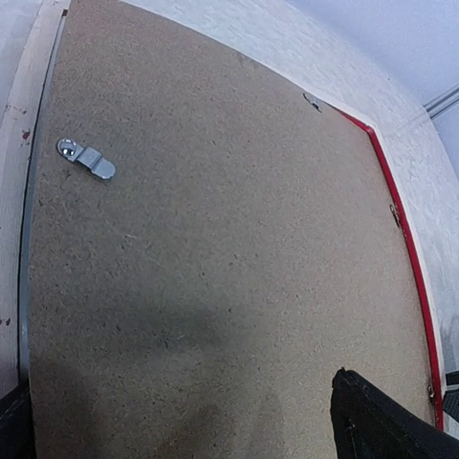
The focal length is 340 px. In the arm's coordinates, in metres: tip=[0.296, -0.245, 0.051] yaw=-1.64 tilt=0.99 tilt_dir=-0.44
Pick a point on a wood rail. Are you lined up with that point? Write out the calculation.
Wood rail: pixel (3, 239)
Spot straight below the gripper: (166, 395)
Gap right in the picture ≈ -0.063 m
Gap up in the picture ≈ 0.057 m
Picture right, in the arm's axes = (cos(yaw), sin(yaw)) = (cos(-1.64), sin(-1.64)) = (-0.069, -0.998)
Picture up, in the arm's axes = (-sin(yaw), cos(yaw)) = (0.998, -0.069)
Move = gap right · picture right + gap up · picture up = -0.063 · (-0.069, -0.998) + 0.057 · (0.998, -0.069) = (0.061, 0.059) m
New position = tip + move = (0.296, -0.245) + (0.061, 0.059) = (0.357, -0.186) m
Length of the move = √(0.061² + 0.059²) = 0.085 m
Lined up (within 0.02 m)? 0.085 ≥ 0.02, so no
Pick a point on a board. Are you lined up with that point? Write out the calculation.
Board: pixel (214, 239)
Spot straight below the gripper: (166, 395)
Gap right in the picture ≈ 0.024 m
Gap up in the picture ≈ 0.065 m
Picture right, in the arm's axes = (cos(yaw), sin(yaw)) = (cos(-1.64), sin(-1.64)) = (-0.069, -0.998)
Picture up, in the arm's axes = (-sin(yaw), cos(yaw)) = (0.998, -0.069)
Move = gap right · picture right + gap up · picture up = 0.024 · (-0.069, -0.998) + 0.065 · (0.998, -0.069) = (0.063, -0.028) m
New position = tip + move = (0.296, -0.245) + (0.063, -0.028) = (0.359, -0.273) m
Length of the move = √(0.063² + (-0.028)²) = 0.069 m
Lined up (within 0.02 m)? 0.069 ≥ 0.02, so no
